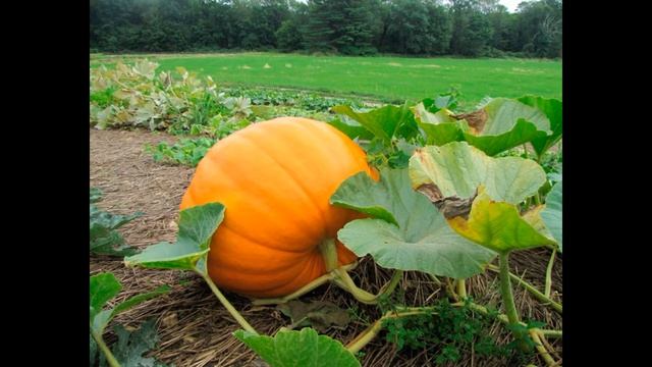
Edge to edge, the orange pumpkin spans 53 centimeters.
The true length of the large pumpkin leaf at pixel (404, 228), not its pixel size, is 41 centimeters.
